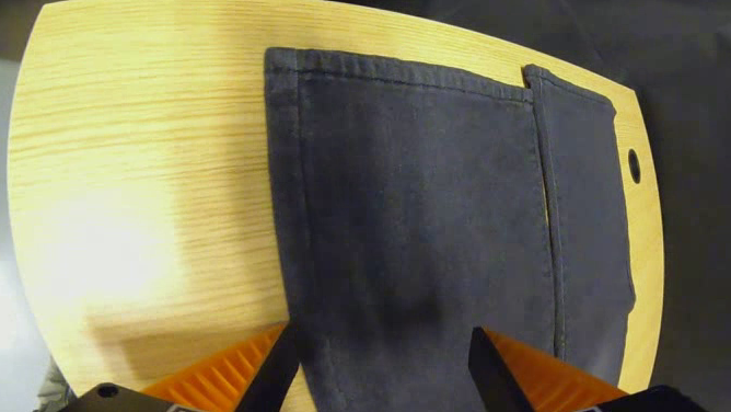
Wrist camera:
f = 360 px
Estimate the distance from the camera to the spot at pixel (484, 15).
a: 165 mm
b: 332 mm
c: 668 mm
c: 668 mm
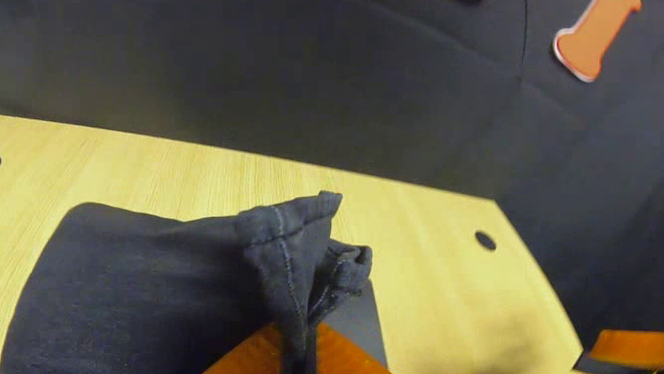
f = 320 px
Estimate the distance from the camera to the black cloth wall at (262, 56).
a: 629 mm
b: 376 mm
b: 376 mm
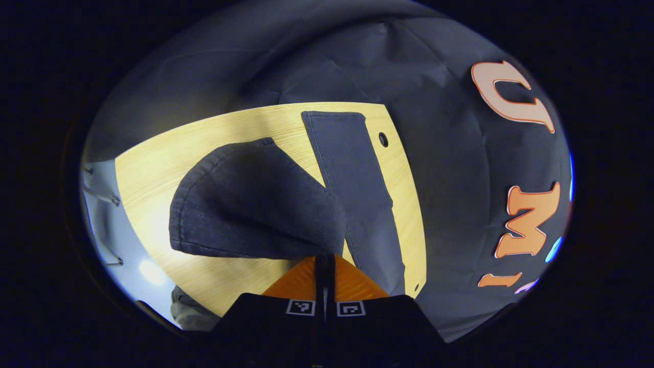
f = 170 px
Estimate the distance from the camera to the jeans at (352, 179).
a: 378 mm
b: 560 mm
a: 378 mm
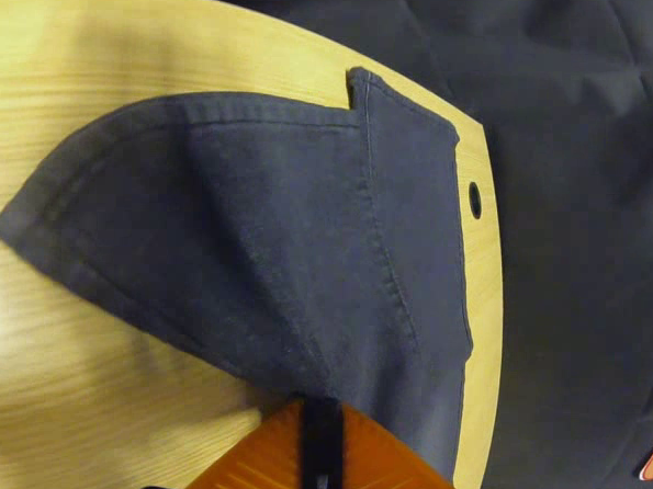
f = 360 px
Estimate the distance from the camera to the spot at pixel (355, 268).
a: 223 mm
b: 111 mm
a: 223 mm
